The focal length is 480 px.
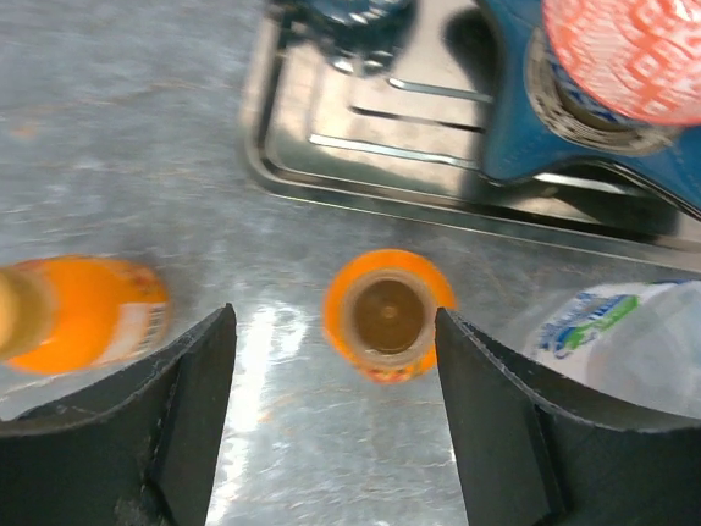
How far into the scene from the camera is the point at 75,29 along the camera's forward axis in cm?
32.8

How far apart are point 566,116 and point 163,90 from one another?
0.259 metres

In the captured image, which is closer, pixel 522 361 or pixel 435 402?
pixel 522 361

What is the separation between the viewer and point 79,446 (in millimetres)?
61

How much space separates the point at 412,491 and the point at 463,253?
144mm

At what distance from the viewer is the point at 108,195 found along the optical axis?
0.314 metres

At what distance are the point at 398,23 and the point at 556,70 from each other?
0.371 ft

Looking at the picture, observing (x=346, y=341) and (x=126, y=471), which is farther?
(x=346, y=341)

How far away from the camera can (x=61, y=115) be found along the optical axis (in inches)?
12.70

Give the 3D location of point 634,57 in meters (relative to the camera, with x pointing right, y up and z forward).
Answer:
(0.164, 0.118, 0.273)

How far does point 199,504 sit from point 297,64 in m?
0.272

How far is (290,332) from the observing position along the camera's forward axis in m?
0.296

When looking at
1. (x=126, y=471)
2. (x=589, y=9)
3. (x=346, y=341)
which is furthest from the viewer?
(x=589, y=9)

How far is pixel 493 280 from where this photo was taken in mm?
288

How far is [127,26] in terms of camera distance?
0.324 m

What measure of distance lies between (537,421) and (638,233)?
0.256m

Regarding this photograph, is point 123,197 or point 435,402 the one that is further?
point 123,197

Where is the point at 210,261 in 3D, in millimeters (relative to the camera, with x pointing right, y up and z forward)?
(-90, 1, 304)

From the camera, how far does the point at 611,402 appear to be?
0.263 ft

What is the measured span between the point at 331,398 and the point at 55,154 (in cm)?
24.9

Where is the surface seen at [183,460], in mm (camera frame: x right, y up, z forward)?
(-35, -41, 100)

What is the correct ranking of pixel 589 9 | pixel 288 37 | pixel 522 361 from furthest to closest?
pixel 288 37
pixel 589 9
pixel 522 361

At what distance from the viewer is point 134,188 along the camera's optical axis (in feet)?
1.027
